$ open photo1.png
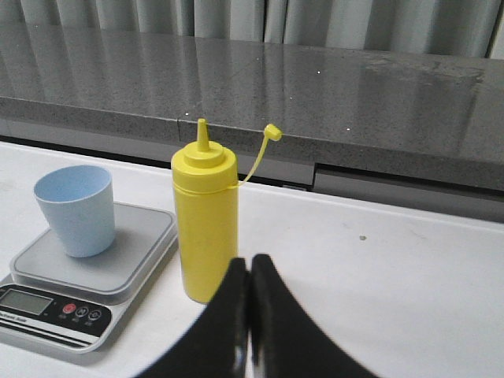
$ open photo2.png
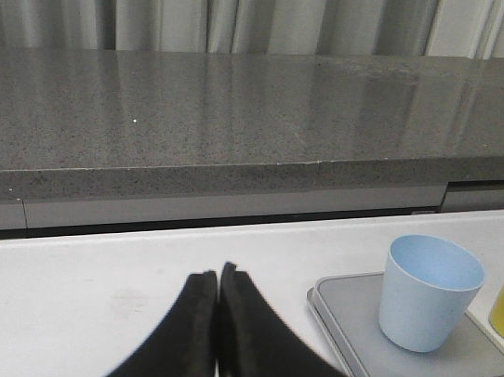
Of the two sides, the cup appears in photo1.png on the left.
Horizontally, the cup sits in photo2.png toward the right.
